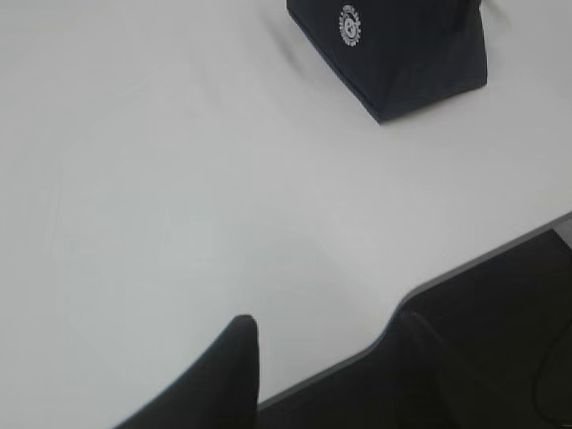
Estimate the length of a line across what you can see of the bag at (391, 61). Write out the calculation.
Physical size ≈ 15.3 cm
Endpoints: (327, 61), (486, 61)
Size in pixels = 486 - 327 = 159 px
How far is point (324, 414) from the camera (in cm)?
106.2
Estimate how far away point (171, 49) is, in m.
0.54
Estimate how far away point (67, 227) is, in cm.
42.1
